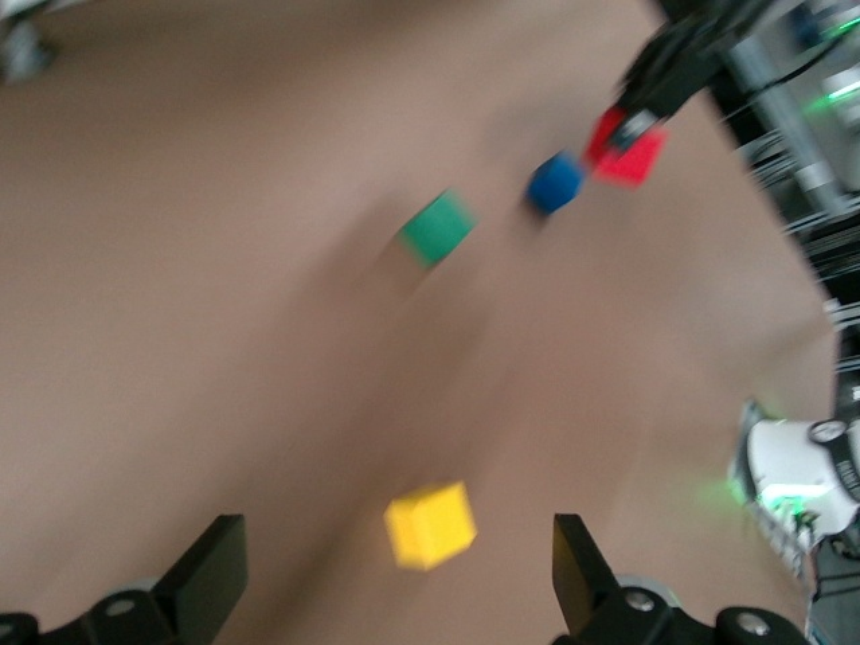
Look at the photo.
Operator: Guess how far the yellow cube at (430, 524) is from the lens.
A. 19 cm
B. 42 cm
Robot: B
Operator: Guess how far the blue cube at (554, 183) is from the lens.
A. 38 cm
B. 69 cm
Robot: B
Operator: Guess how far the red block is from the lens.
A. 16 cm
B. 36 cm
C. 24 cm
D. 54 cm
Robot: D
Operator: What is the distance between the yellow cube at (430, 524) and the red block at (626, 151), measured point to point?
A. 90 cm
B. 42 cm
C. 19 cm
D. 193 cm
Robot: B
Operator: Tell me the width of the blue cube at (554, 183) in the real world.
A. 5 cm
B. 3 cm
C. 8 cm
D. 2 cm
Robot: C
